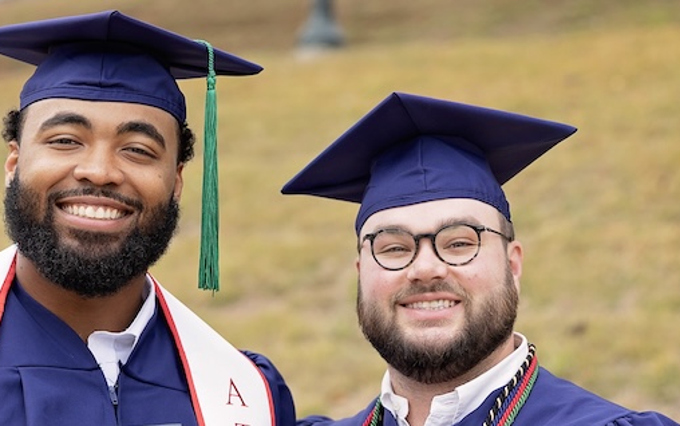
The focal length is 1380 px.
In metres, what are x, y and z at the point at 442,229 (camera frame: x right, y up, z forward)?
(0.24, -0.04, 3.25)

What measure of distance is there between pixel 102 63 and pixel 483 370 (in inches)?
46.2

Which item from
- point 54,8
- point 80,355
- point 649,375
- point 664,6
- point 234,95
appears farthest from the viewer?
point 54,8

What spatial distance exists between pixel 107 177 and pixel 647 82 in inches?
312

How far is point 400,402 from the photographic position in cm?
327

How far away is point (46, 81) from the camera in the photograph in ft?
11.0

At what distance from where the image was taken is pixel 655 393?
22.9 ft

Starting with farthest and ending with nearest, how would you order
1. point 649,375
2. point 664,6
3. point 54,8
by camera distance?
point 54,8, point 664,6, point 649,375

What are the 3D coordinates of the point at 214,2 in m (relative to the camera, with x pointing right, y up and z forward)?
(-1.62, 2.72, 17.81)

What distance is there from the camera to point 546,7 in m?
15.0

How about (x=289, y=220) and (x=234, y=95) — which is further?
(x=234, y=95)

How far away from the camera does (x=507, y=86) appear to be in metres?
10.9

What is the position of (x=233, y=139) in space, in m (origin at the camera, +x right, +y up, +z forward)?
(-0.84, 0.57, 10.84)

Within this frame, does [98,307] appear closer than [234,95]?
Yes

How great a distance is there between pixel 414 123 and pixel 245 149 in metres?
7.32

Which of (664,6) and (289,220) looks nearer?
(289,220)

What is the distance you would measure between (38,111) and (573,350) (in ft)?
15.1

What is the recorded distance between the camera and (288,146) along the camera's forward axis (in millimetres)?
10557

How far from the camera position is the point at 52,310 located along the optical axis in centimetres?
330

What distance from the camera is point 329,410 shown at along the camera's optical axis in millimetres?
7220

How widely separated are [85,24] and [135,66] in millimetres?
166

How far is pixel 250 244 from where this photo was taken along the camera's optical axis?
9.17 meters

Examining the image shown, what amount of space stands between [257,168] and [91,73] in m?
6.94
